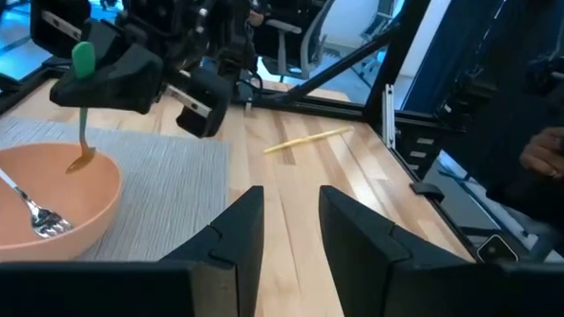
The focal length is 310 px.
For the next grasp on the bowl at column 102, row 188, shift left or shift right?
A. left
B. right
A. left
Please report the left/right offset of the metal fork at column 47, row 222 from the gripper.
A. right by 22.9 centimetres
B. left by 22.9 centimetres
B. left by 22.9 centimetres
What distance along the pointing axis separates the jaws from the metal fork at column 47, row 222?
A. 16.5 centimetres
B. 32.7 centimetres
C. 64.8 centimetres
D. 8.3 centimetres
A. 16.5 centimetres
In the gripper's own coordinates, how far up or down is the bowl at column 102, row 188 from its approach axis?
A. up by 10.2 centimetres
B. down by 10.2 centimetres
B. down by 10.2 centimetres
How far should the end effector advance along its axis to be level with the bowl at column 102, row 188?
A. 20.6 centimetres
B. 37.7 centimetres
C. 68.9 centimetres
A. 20.6 centimetres
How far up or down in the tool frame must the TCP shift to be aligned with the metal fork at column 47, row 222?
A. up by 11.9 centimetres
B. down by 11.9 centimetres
B. down by 11.9 centimetres
